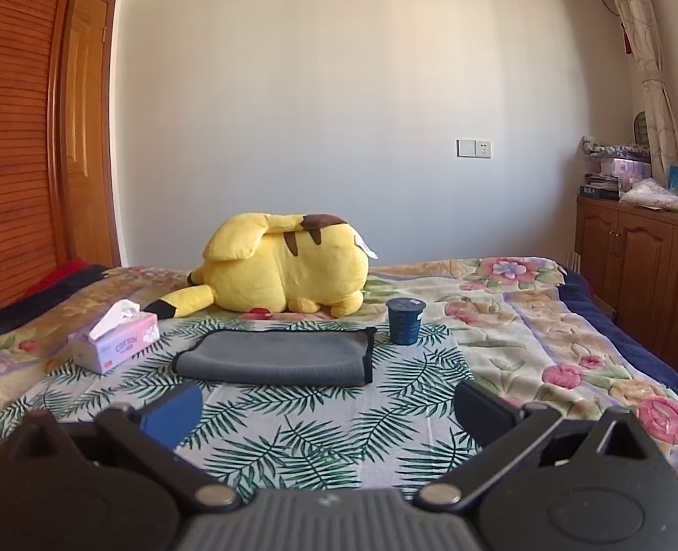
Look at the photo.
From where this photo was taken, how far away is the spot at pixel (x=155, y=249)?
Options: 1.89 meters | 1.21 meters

1.89 meters

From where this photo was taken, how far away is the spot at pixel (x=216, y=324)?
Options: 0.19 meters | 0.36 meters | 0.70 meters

0.70 meters

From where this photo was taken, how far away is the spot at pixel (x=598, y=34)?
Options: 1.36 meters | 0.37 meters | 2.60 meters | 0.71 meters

1.36 meters

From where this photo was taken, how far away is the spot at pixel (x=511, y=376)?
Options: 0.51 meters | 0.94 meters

0.51 meters

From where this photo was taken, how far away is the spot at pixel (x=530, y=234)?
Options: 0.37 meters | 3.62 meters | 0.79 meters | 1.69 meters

1.69 meters

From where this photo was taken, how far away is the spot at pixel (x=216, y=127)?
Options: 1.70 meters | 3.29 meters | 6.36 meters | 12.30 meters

1.70 meters

